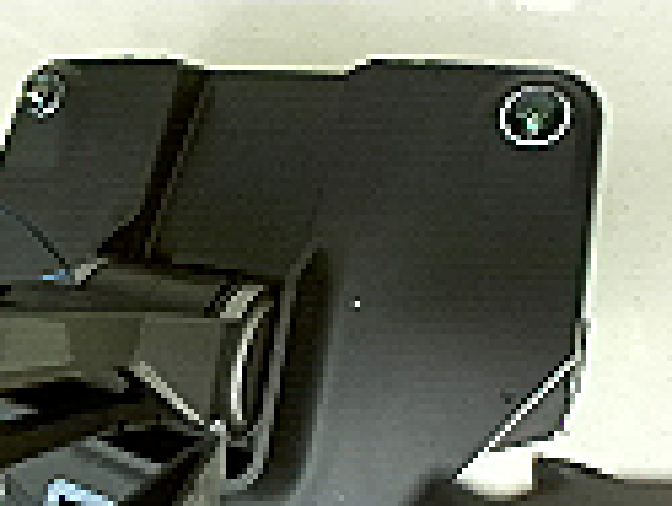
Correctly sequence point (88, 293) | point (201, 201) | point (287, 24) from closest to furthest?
point (88, 293) → point (201, 201) → point (287, 24)

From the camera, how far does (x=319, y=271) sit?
16.79 inches

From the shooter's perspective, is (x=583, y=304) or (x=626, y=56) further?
(x=626, y=56)

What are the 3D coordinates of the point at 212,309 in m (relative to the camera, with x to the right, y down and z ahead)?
(-0.093, 0.042, 0.360)

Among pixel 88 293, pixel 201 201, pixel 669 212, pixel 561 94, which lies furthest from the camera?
pixel 669 212

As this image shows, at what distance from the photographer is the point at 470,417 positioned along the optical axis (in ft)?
1.270

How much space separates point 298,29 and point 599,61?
0.447 meters

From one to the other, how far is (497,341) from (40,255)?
0.476m

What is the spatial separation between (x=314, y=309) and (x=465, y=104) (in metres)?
0.222

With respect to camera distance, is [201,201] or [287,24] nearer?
[201,201]

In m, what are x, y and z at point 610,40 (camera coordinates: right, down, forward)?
(0.366, -0.285, 0.675)

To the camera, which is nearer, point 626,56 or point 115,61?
point 115,61

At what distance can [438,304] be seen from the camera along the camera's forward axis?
40.9cm

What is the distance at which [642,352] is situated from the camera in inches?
24.36

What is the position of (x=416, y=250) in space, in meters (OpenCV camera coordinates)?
(0.068, -0.002, 0.420)

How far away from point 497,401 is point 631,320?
1.106 ft

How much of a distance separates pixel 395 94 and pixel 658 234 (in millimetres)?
410

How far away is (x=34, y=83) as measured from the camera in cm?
56.3

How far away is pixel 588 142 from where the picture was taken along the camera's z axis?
1.338 ft

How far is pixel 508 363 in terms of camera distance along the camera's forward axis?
1.283 ft

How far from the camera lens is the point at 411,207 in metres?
0.428

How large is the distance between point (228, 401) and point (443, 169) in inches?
10.27

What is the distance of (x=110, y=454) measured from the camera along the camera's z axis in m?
0.419
